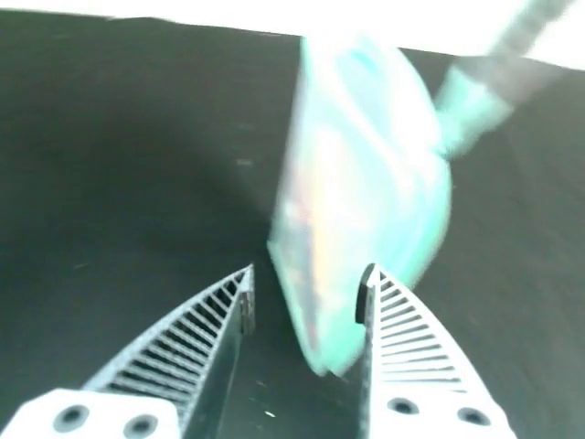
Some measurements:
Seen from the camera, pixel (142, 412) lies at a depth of 70 mm.
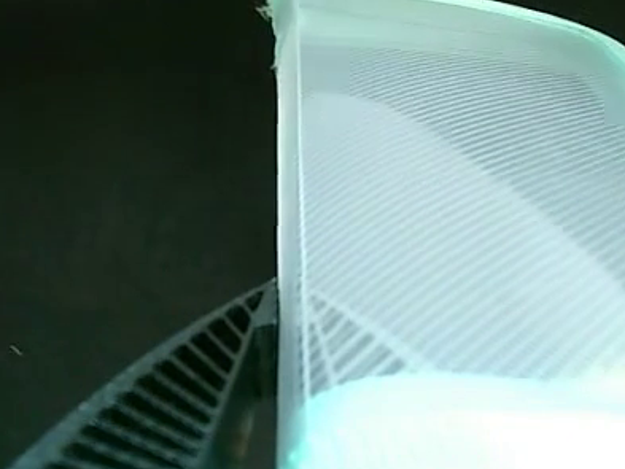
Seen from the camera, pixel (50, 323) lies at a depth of 281 mm.
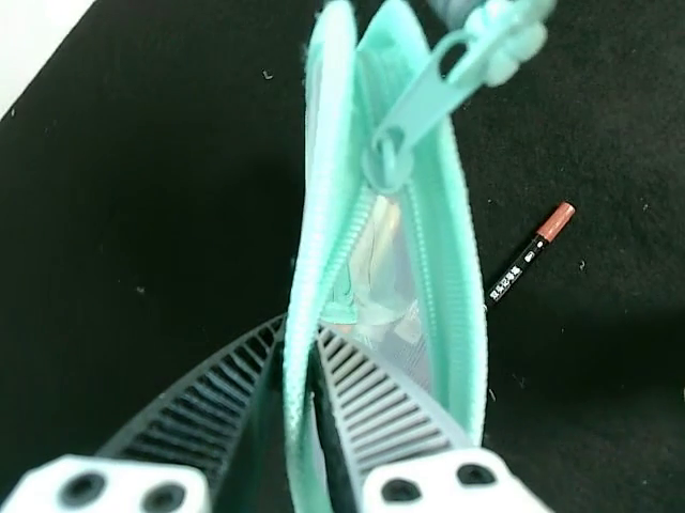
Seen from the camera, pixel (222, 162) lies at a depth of 331 mm.
